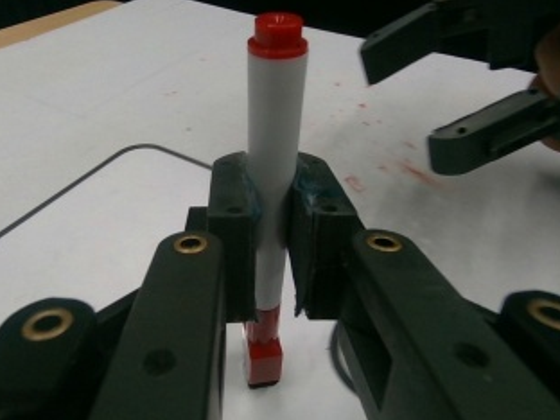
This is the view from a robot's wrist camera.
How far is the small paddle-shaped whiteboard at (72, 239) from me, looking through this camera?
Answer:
About 18.0 cm.
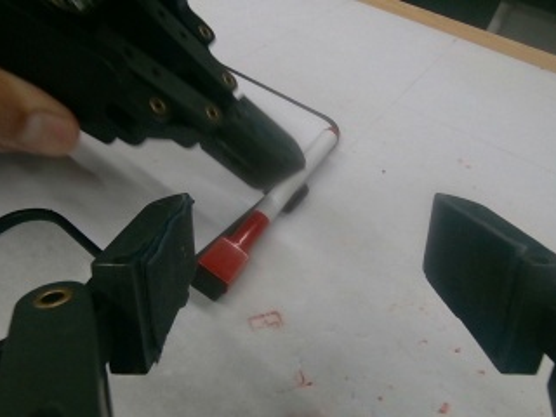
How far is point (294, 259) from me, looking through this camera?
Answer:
About 18.0 cm.
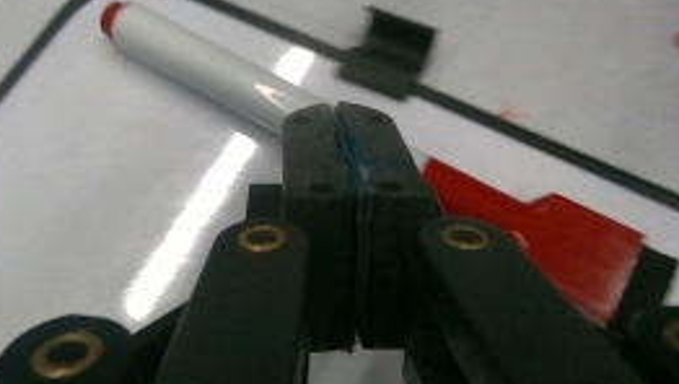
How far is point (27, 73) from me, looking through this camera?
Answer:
About 12.4 cm.
